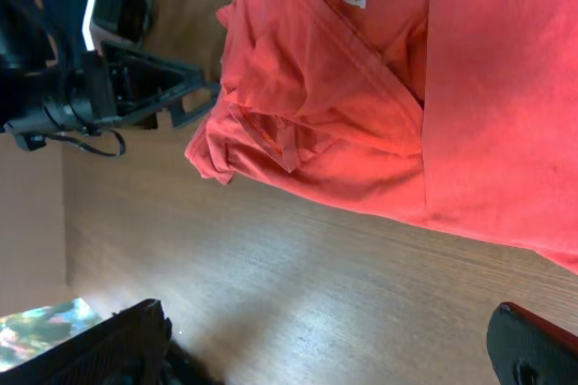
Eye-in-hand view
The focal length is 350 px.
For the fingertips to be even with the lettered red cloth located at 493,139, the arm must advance 133 mm.
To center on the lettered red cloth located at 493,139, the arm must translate right.
